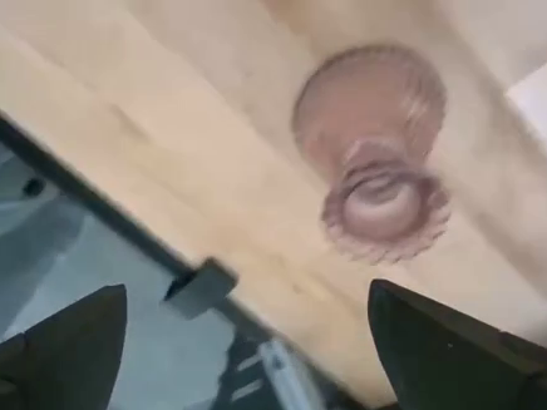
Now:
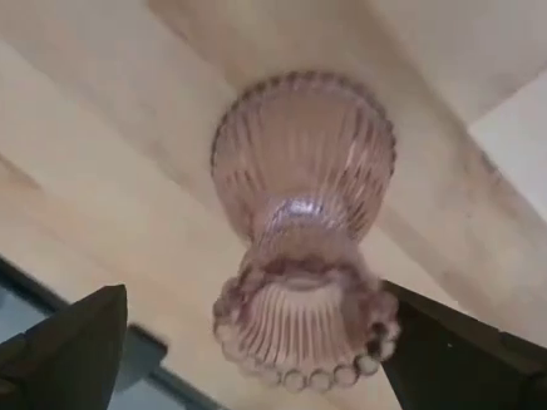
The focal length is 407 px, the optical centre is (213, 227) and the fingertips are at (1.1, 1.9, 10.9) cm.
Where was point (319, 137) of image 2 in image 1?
[387, 94]
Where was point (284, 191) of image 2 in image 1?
[356, 136]
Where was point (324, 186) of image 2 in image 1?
[390, 131]
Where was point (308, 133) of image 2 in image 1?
[378, 91]
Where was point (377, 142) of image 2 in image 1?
[432, 100]
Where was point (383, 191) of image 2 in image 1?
[432, 142]
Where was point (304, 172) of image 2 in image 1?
[374, 121]
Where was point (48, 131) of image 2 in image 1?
[163, 91]
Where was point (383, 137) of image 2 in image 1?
[437, 97]
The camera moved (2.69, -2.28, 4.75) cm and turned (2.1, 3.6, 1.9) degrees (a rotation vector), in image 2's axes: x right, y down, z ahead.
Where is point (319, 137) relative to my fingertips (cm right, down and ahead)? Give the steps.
Same point in image 1: (387, 94)
Lens distortion: small
With the camera's turn undone = (387, 94) rotated by (-2.1, -3.6, -1.9) degrees = (352, 108)
Disparity in x = 352 - 319 = 33 px
Pixels from centre = 352 - 213 = 139 px
Depth = (focal length * move right - pixels from centre * move ahead) / disparity = (407 * 2.69 - 139 * 4.75) / 33 = (1094.83 - 660.25) / 33 = 434.58 / 33 = 13.2 cm
Right of the camera = (x - centre x) * depth / focal length = (319 - 213) * 13.2 / 407 = 3.4 cm
Down from the camera = (y - centre y) * depth / focal length = (137 - 227) * 13.2 / 407 = -2.9 cm
From the fingertips = (right, down, depth) - fingertips = (3.4, -2.9, 13.2) - (1.1, 1.9, 10.9) = (2.3, -4.8, 2.3) cm
Between the fingers? no
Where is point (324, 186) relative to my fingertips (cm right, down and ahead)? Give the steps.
Same point in image 1: (390, 131)
Lens distortion: small
With the camera's turn undone = (390, 131) rotated by (-2.1, -3.6, -1.9) degrees = (356, 144)
Disparity in y = 144 - 186 = -42 px
Pixels from centre = 144 - 227 = -83 px
Depth = (focal length * move down - pixels from centre * move ahead) / disparity = (407 * (-2.28) - (-83) * 4.75) / (-42) = (-927.96 - (-394.25)) / (-42) = -533.71 / (-42) = 12.7 cm
Right of the camera = (x - centre x) * depth / focal length = (324 - 213) * 12.7 / 407 = 3.5 cm
Down from the camera = (y - centre y) * depth / focal length = (186 - 227) * 12.7 / 407 = -1.3 cm
From the fingertips = (right, down, depth) - fingertips = (3.5, -1.3, 12.7) - (1.1, 1.9, 10.9) = (2.4, -3.2, 1.8) cm
Between the fingers? no
